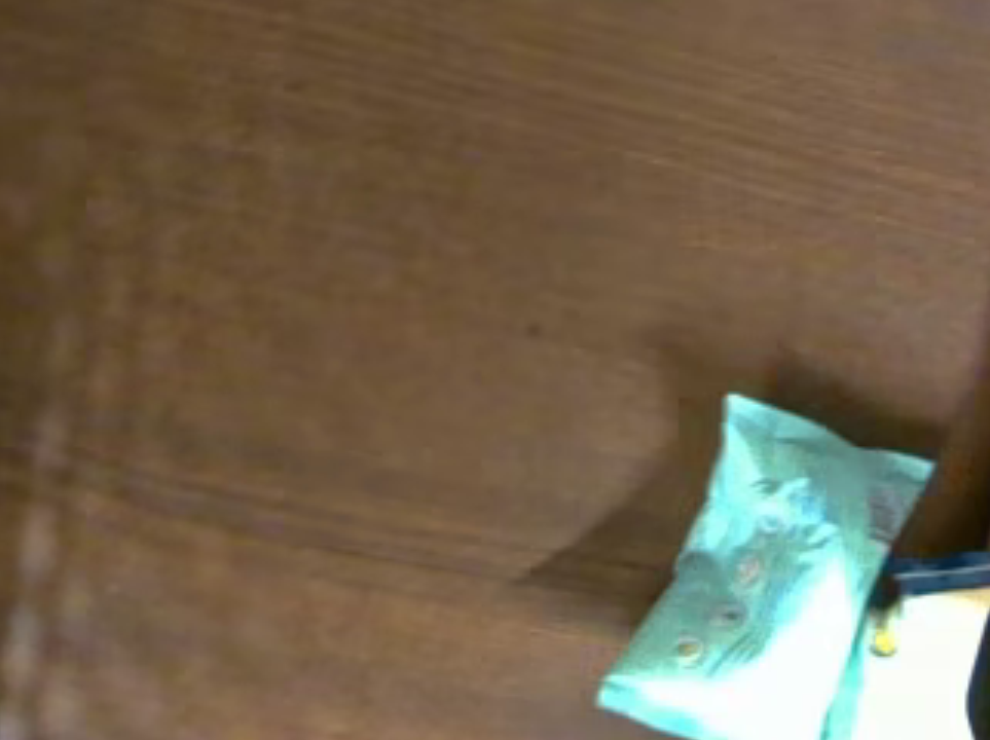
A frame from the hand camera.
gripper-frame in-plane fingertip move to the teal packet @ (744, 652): Right 8.6 centimetres, down 17.5 centimetres.
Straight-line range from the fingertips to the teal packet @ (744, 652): 26.5 centimetres.
